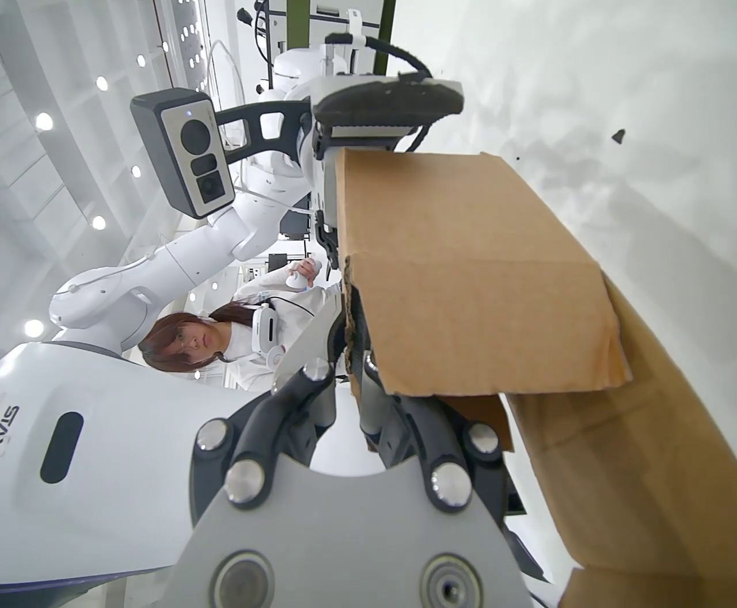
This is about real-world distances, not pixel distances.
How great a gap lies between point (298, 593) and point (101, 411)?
0.39 m

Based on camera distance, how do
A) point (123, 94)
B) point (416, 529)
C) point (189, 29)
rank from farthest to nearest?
point (189, 29)
point (123, 94)
point (416, 529)

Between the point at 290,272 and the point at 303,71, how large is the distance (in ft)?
2.80

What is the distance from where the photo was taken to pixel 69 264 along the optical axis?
3658 mm

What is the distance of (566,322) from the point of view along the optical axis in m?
0.08

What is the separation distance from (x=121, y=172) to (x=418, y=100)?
6268 millimetres

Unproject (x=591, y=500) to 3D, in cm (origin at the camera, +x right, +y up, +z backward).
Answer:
(7.7, -6.7, -8.1)

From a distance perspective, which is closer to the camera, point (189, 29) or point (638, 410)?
point (638, 410)

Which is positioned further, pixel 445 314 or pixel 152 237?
pixel 152 237

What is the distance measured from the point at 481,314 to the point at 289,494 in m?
0.06

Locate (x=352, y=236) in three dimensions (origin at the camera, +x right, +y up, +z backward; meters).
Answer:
(-0.002, 0.018, -0.087)

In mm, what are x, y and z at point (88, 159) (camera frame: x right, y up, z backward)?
(-3953, 2003, -3799)

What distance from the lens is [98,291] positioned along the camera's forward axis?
41.1 cm

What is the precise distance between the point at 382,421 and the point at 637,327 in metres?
0.08

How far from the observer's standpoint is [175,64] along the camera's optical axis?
16.947 ft

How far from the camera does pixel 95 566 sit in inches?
9.46

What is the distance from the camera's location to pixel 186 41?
4.98m

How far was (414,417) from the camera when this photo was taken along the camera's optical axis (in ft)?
0.22

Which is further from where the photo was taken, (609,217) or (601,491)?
(609,217)

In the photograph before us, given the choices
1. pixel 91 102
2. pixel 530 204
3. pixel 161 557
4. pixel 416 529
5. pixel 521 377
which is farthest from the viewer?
pixel 91 102

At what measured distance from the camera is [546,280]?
8.0 cm

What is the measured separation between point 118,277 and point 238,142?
0.38 m

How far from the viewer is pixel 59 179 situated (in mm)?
3447
